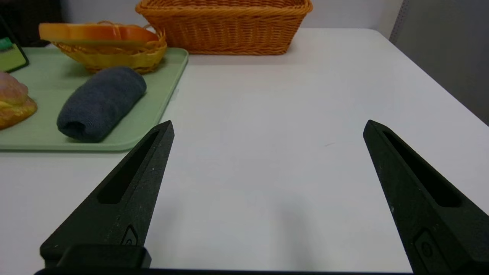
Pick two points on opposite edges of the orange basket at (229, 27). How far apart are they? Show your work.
Physical size ~ 24.6 cm
Edge pixels: (152, 27), (298, 27)
Size in the image = 298 - 152 = 146 px
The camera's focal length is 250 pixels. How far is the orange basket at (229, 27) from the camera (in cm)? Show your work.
Depth = focal length * physical size / size in the image = 250 * 24.6 / 146 = 42.1 cm
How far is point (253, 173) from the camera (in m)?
0.240
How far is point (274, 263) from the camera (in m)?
0.176
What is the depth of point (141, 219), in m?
0.082
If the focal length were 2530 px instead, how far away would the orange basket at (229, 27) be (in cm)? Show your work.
Depth = focal length * physical size / size in the image = 2530 * 24.6 / 146 = 426.3 cm
